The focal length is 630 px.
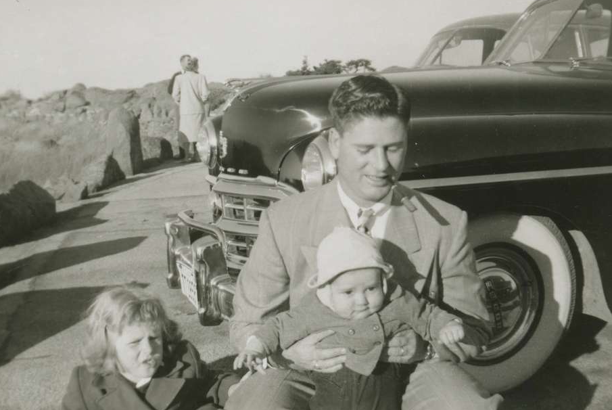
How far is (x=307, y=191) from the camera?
7.86 feet

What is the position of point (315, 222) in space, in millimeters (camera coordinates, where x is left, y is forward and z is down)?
(-34, 2255, 62)

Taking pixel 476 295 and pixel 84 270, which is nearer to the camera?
pixel 476 295

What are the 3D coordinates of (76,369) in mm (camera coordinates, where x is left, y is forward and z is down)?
(840, 2311, 603)

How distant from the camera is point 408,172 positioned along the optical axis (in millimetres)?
2761

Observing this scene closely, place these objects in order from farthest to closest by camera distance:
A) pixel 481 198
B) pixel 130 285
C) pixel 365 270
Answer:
pixel 130 285
pixel 481 198
pixel 365 270

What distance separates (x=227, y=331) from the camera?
387cm

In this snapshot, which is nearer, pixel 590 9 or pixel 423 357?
pixel 423 357

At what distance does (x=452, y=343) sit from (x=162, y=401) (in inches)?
41.9

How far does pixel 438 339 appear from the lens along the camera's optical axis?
2040 millimetres

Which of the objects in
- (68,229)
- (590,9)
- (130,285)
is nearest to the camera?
(590,9)

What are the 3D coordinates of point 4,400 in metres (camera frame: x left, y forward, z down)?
(1.48, 3.10, 0.96)

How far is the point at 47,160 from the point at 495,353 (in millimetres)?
12988

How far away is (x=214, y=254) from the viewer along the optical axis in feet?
10.4

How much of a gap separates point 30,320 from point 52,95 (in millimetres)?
26379

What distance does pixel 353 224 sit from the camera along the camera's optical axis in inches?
89.1

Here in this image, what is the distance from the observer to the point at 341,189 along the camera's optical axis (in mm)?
2316

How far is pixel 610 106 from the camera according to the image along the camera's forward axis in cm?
308

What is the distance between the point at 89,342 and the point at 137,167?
863 centimetres

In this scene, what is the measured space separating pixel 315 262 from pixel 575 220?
1525 millimetres

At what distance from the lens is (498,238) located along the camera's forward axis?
115 inches

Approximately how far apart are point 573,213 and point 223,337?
6.86ft

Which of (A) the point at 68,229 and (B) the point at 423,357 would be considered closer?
(B) the point at 423,357
